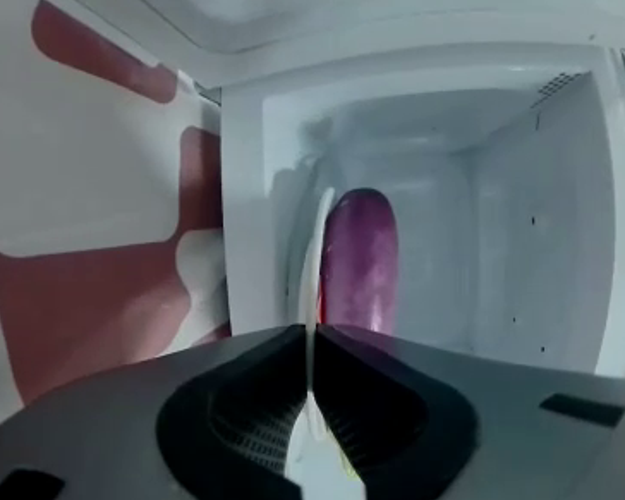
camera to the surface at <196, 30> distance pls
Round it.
0.07 metres
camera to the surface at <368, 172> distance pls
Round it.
0.36 metres
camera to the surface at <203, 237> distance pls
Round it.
0.16 metres
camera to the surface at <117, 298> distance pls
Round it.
0.11 metres
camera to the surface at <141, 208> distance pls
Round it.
0.12 metres
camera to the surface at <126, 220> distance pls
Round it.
0.11 metres
